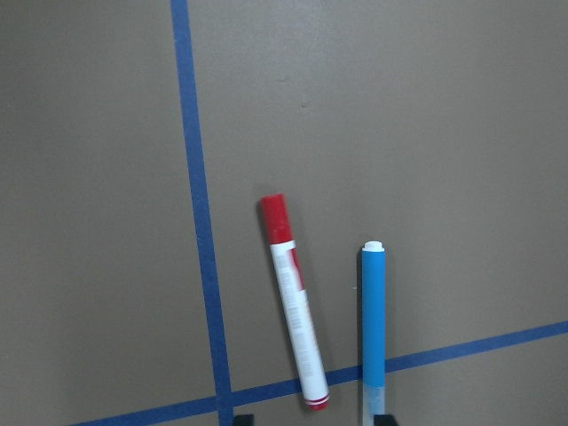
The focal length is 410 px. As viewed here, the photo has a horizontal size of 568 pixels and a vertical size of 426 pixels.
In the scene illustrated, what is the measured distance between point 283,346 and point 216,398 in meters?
0.054

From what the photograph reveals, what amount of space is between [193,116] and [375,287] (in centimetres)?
16.3

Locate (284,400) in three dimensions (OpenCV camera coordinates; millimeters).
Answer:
(0, 125, 276)

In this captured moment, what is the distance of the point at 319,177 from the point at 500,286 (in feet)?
0.552

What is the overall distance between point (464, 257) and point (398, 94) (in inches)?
5.16

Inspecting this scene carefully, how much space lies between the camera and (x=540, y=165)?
325 mm

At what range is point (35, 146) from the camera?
0.235 metres

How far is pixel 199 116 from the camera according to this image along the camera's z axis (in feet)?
0.847

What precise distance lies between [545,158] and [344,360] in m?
0.224

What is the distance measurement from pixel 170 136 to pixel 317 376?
17.8cm

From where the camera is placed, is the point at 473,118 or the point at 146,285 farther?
the point at 473,118

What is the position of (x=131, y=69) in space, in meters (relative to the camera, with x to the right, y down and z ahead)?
(-0.092, -0.087, 0.248)

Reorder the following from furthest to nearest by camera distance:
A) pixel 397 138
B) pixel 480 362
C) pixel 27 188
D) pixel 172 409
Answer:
pixel 480 362, pixel 397 138, pixel 172 409, pixel 27 188

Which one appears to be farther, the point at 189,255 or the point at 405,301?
the point at 405,301

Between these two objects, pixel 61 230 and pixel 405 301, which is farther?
pixel 405 301

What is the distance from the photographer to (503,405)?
322 mm

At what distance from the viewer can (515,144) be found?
31.8 cm

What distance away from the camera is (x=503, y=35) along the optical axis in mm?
313

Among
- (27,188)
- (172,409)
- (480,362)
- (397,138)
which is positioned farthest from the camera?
(480,362)

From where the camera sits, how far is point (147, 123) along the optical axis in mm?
251

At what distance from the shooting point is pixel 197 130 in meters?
0.258

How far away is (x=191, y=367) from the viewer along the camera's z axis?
0.854 feet

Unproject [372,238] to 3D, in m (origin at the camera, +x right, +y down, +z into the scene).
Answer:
(0.062, 0.017, 0.290)
